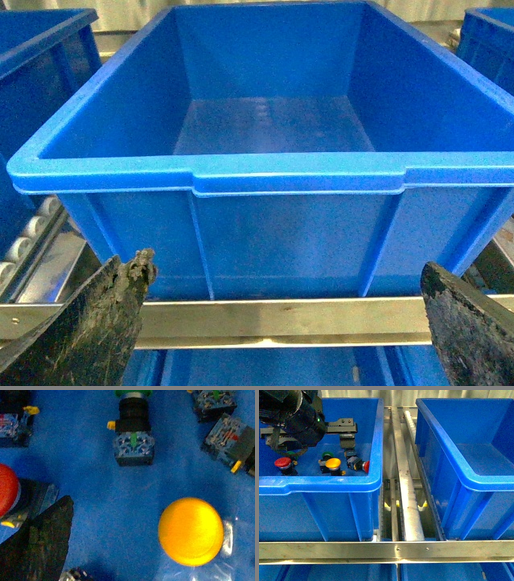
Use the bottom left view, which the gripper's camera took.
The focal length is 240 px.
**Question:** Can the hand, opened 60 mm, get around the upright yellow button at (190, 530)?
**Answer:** yes

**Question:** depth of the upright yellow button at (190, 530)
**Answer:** 143 mm

